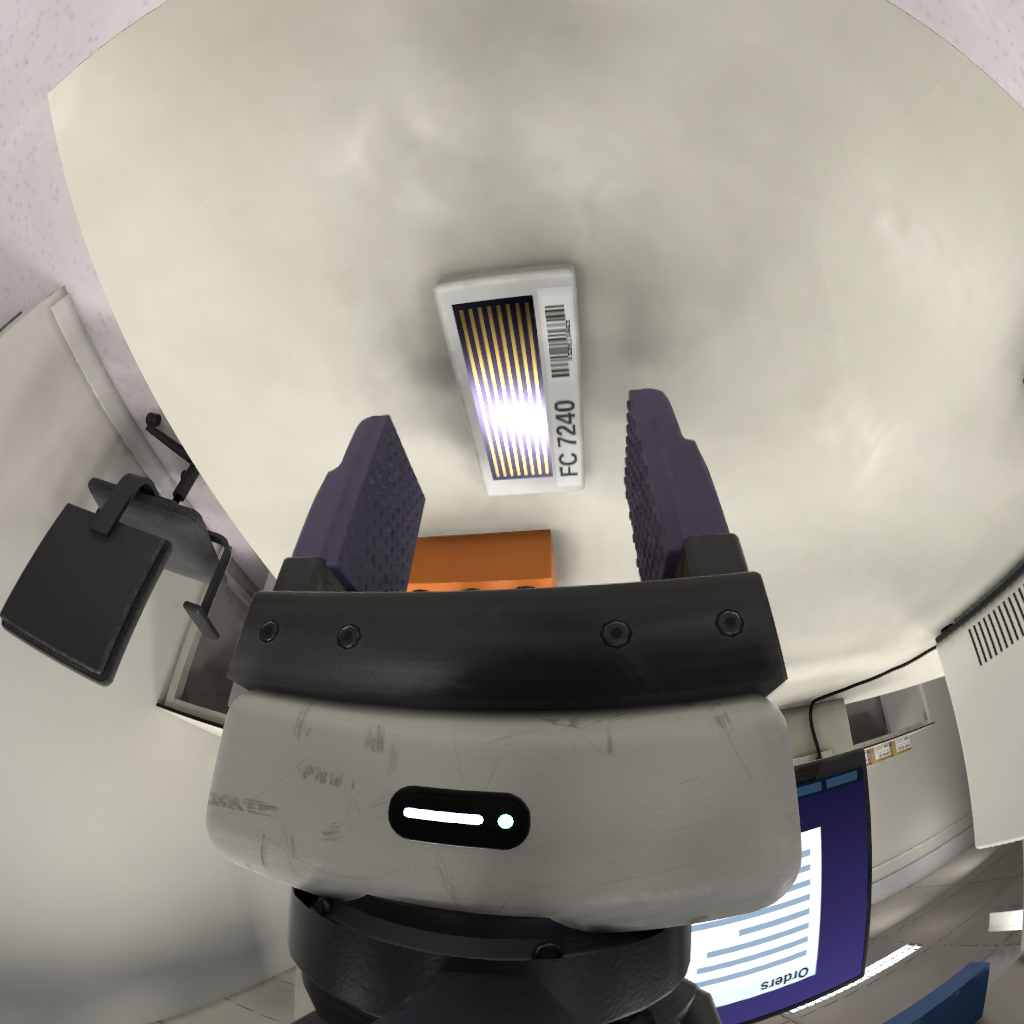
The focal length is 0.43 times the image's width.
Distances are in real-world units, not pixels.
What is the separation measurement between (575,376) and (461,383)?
3.8 cm

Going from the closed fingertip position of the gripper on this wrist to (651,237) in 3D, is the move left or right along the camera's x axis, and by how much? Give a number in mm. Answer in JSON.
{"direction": "right", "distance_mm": 40}

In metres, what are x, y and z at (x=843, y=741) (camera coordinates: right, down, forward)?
(0.552, 0.382, 0.507)

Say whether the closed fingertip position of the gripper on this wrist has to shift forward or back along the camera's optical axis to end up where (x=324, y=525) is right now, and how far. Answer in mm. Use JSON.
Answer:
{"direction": "back", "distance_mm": 36}

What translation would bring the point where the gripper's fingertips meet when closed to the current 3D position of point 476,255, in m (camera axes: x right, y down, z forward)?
(-0.011, -0.057, -0.017)

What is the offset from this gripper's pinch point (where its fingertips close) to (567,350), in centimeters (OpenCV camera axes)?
(1.7, -3.2, -0.1)

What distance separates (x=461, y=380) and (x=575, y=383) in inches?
1.49

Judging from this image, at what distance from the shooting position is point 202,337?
130mm

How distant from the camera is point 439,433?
0.17 metres

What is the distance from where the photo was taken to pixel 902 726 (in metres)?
3.03

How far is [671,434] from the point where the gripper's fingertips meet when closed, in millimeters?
50

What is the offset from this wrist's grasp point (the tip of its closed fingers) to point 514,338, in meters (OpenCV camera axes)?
(0.000, -0.034, -0.003)

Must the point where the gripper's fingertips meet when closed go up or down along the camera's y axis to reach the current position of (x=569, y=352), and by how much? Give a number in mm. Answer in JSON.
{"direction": "up", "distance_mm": 31}

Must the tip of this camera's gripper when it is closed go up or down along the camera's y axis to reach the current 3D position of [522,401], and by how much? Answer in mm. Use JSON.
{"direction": "up", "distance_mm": 19}

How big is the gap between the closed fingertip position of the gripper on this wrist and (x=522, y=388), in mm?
25

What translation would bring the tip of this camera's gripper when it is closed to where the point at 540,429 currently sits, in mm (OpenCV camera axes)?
(9, -11, 25)

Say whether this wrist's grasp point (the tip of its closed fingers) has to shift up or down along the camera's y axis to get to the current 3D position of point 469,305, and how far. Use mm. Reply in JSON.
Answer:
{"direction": "up", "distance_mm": 42}

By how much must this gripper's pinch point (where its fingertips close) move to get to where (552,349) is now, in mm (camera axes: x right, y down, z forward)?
(12, -32, -1)

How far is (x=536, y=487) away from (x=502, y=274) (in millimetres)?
89

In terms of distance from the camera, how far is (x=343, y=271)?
0.381 feet
